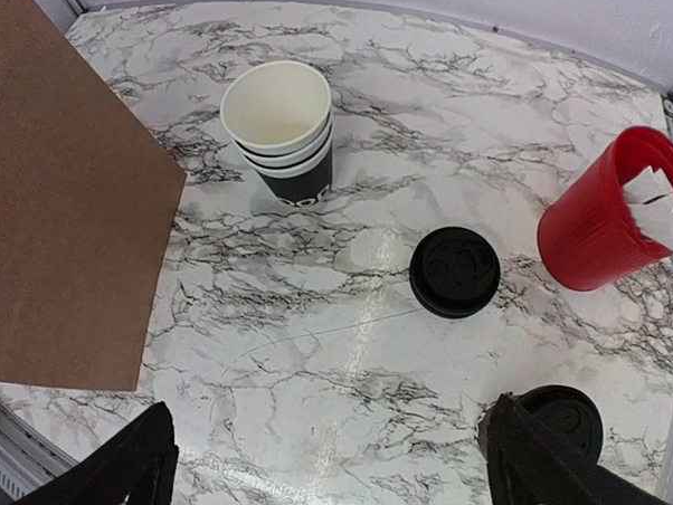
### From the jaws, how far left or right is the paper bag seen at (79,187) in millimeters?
left 199

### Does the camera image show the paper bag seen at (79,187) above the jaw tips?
yes

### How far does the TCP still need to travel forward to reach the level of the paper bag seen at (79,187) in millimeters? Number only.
195

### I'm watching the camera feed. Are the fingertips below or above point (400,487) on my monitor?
above

